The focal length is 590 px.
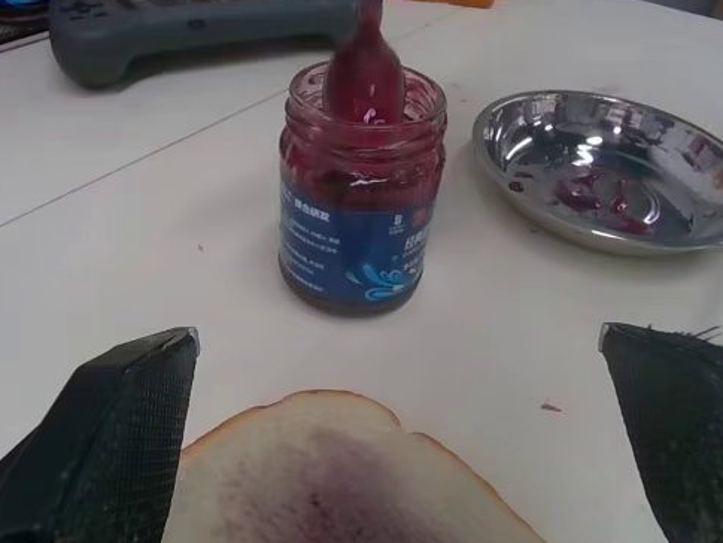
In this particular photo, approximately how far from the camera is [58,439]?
0.205ft

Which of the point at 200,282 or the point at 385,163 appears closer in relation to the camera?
the point at 385,163

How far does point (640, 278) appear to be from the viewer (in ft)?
0.885

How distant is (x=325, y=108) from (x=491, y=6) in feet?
1.400

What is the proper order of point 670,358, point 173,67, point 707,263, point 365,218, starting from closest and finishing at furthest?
point 670,358 < point 365,218 < point 707,263 < point 173,67

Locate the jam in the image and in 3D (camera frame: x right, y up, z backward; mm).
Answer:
(357, 157), at (-1, 35, -183)

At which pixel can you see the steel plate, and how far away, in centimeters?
(620, 169), 33.1 centimeters

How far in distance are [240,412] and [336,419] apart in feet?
0.113

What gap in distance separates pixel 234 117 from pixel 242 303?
0.156m

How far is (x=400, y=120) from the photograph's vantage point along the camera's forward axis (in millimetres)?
190

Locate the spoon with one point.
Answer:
[362, 54]

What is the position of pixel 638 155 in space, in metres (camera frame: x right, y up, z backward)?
(0.156, 0.065, -0.336)

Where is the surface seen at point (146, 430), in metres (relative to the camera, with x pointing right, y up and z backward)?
(-0.028, -0.021, -0.076)

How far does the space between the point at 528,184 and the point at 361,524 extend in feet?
0.704

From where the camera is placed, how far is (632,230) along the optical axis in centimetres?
29.0

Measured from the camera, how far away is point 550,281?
262 millimetres

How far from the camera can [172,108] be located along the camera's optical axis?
350 mm

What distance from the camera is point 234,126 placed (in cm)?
34.0

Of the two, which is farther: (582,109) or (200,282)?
(582,109)

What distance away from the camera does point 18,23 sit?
0.431 meters
